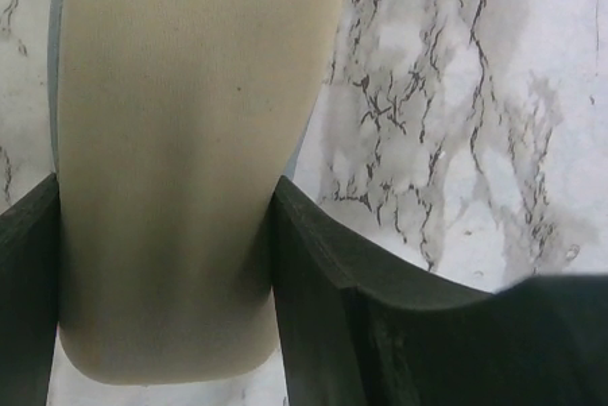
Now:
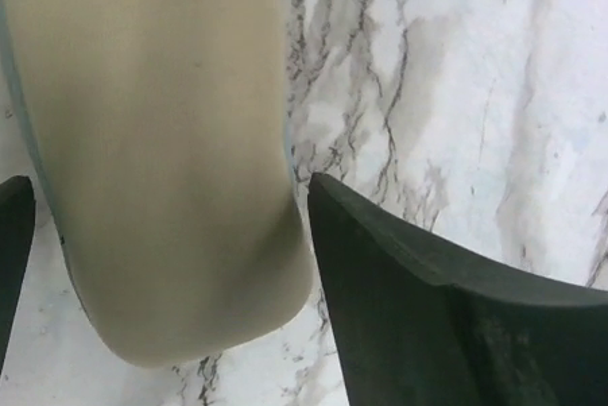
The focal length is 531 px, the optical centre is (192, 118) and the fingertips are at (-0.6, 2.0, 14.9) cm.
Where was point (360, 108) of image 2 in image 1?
[439, 23]
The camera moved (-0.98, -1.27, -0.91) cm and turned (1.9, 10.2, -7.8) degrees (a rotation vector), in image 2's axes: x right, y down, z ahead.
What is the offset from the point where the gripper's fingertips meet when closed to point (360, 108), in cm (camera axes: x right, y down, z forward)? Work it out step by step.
Match in image 1: (439, 23)
Lens distortion: small
Without the rotation = (439, 23) rotated by (-1.9, -10.2, 7.8) degrees = (340, 72)
Shift in y = 72 - 108 = -36 px
Pixels from centre = 72 - 118 = -46 px
Depth = (focal length * move down - pixels from centre * move ahead) / shift = (531 * (-1.27) - (-46) * (-0.91)) / (-36) = (-674.37 - 41.86) / (-36) = -716.23 / (-36) = 19.9 cm
Right of the camera = (x - centre x) * depth / focal length = (360 - 192) * 19.9 / 531 = 6.3 cm
Down from the camera = (y - centre y) * depth / focal length = (108 - 118) * 19.9 / 531 = -0.4 cm
Offset = (right, down, depth) - fingertips = (6.3, -0.4, 19.9) - (-0.6, 2.0, 14.9) = (6.9, -2.4, 5.0) cm
Between the fingers? no
